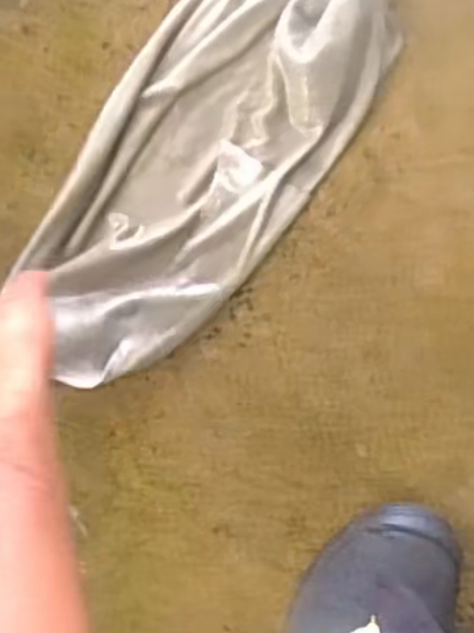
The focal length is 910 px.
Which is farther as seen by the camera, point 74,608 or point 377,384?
point 377,384

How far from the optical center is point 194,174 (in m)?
0.698

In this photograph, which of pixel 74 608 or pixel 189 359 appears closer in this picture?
pixel 74 608

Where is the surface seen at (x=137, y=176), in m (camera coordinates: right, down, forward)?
(-0.075, -0.105, 0.700)

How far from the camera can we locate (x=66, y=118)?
71.9cm

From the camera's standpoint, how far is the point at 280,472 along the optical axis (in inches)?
26.23

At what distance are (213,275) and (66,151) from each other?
153 mm

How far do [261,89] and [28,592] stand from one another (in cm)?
43.5

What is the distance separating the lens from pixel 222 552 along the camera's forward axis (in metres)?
0.661

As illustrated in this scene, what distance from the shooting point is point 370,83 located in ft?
2.274

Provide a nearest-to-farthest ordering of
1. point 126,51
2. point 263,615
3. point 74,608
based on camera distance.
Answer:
point 74,608 < point 263,615 < point 126,51

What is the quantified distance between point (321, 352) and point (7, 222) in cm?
26.1

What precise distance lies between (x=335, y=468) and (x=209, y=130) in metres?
0.273

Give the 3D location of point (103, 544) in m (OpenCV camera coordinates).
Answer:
(-0.101, 0.172, 0.674)

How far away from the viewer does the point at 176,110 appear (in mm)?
708

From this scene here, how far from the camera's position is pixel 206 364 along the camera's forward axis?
0.679m

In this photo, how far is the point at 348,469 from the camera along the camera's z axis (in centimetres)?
66.4

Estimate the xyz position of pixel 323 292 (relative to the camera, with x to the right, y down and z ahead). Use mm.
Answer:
(65, -17, 684)

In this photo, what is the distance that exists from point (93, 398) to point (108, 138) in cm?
19.8

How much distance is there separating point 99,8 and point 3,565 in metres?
0.478

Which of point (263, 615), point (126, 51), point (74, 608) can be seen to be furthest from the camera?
point (126, 51)

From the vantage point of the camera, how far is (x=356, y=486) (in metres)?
0.662
